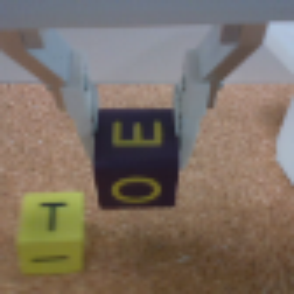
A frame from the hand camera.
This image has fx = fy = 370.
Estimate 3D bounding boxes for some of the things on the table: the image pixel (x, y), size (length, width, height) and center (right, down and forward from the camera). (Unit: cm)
1. yellow letter cube: [50, 239], [3.5, 3.4, 3.5], [-5.6, 5.3, 22.3] cm

